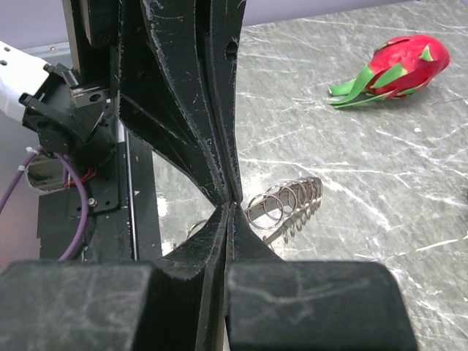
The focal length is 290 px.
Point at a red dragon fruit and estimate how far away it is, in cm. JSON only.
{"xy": [405, 63], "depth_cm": 43.1}
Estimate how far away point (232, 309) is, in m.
0.031
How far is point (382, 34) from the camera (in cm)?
58.7
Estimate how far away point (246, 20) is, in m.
0.617
